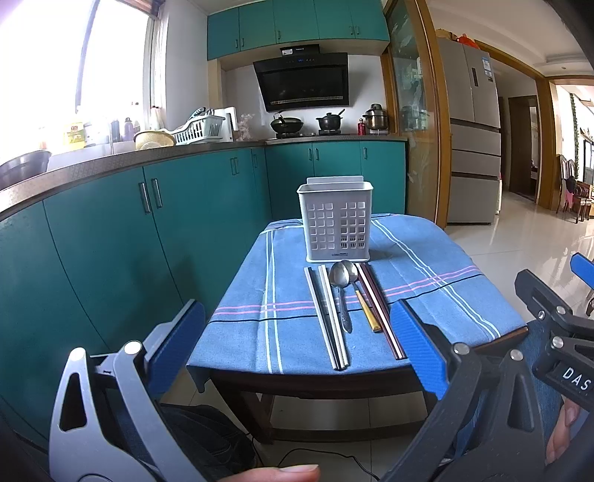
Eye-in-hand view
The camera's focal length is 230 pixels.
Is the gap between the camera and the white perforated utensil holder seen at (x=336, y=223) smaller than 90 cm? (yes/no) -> yes
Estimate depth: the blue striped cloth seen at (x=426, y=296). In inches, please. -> 12.7 in
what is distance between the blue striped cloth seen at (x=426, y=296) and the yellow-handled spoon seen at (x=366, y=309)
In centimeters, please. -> 11.2 cm
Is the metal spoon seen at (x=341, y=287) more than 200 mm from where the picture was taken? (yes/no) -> yes
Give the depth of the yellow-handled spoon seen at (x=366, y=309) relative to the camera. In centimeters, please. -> 31.4 cm
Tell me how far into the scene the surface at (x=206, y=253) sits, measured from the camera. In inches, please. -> 38.5 in
